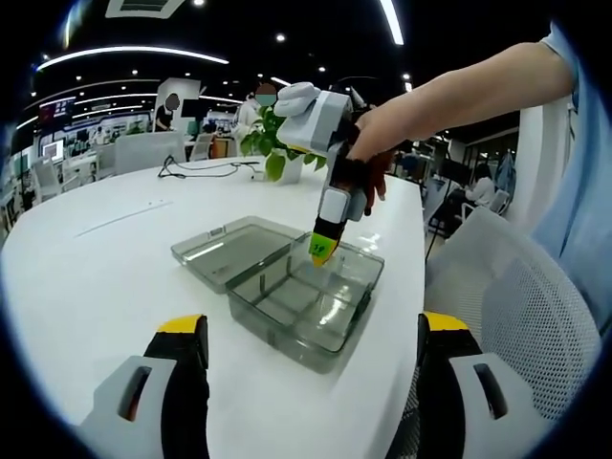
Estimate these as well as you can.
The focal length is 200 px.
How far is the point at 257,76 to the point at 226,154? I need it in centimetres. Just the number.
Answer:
231.0
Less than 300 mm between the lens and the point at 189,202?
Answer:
no
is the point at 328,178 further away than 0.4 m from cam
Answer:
no
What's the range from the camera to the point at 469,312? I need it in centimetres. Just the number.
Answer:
19.0
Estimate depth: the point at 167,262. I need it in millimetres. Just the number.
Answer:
231
